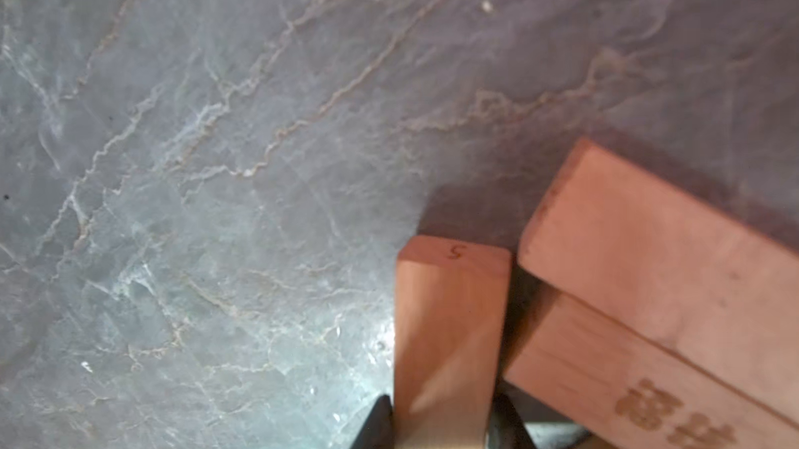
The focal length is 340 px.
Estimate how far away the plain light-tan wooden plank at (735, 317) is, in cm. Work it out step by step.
Actual size ≈ 2.5 cm
Edge pixels: (706, 370), (777, 245)
Size in pixels = √((777 − 706)² + (370 − 245)²) = 144 px
Distance from the camera = focal length × actual size / size in pixels = 340 × 2.5 / 144 = 5.9 cm
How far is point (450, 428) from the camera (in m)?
0.08
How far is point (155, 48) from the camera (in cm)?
8.9
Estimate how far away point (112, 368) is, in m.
0.14
